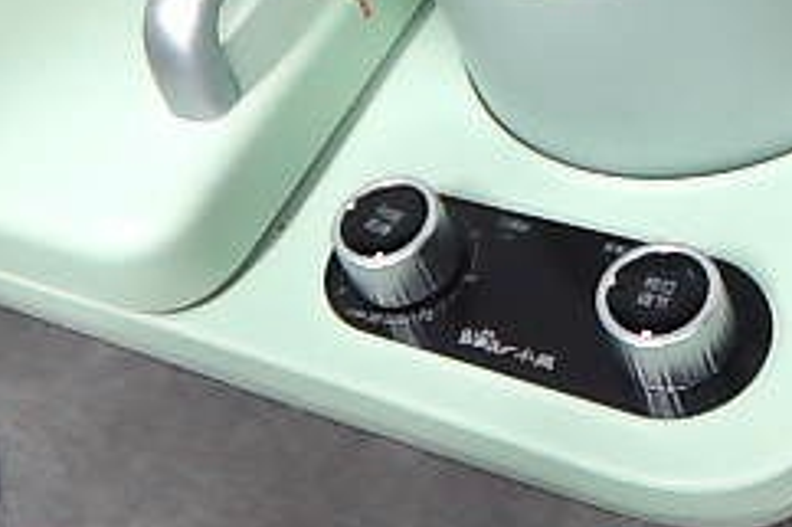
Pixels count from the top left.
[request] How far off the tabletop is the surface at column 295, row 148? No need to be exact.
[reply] 0.07 m
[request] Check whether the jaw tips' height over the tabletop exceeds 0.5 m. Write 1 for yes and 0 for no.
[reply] 0
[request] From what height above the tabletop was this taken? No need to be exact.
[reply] 0.38 m
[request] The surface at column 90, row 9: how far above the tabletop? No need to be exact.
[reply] 0.08 m
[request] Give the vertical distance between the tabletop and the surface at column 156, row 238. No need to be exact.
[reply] 0.08 m
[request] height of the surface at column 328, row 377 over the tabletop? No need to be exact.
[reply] 0.05 m
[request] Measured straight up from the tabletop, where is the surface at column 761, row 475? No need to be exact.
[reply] 0.05 m
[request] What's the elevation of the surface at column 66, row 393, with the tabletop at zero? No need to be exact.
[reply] 0.00 m
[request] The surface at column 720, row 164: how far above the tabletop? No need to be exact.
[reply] 0.06 m
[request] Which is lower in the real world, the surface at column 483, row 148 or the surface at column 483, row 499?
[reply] The surface at column 483, row 499
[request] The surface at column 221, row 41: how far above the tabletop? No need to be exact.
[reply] 0.10 m
